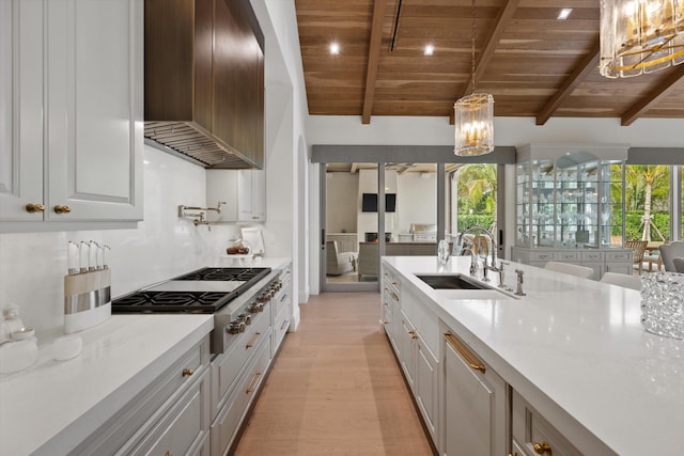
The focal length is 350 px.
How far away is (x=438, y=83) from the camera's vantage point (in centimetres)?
531

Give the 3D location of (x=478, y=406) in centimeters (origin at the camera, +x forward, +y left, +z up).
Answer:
(119, -47, -61)

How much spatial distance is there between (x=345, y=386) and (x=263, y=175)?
7.67 ft

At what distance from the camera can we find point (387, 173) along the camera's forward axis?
611 centimetres

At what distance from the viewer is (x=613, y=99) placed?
5555mm

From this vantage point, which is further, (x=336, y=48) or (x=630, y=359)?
(x=336, y=48)

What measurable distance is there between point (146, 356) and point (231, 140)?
4.45 ft

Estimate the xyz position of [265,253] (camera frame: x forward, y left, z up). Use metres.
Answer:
(3.86, 0.85, -0.29)

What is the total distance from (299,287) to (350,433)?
3.23 m

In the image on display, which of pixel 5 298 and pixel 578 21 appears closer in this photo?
pixel 5 298

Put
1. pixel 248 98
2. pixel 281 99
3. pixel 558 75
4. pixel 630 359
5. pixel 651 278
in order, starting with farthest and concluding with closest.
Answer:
pixel 558 75, pixel 281 99, pixel 248 98, pixel 651 278, pixel 630 359

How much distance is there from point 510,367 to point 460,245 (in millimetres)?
1706

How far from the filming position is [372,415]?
2.21 meters

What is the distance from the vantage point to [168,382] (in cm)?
109

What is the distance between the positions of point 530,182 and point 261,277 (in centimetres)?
478

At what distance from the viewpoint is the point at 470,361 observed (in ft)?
4.10

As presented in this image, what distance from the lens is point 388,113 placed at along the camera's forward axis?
231 inches

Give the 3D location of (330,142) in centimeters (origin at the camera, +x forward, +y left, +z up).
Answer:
(588, 19, 145)

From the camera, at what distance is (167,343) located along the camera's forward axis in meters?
1.12

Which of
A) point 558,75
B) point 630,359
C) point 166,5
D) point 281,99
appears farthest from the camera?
point 558,75

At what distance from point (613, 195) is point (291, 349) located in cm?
550

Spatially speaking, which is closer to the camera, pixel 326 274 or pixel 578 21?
pixel 578 21

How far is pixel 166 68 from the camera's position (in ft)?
4.75
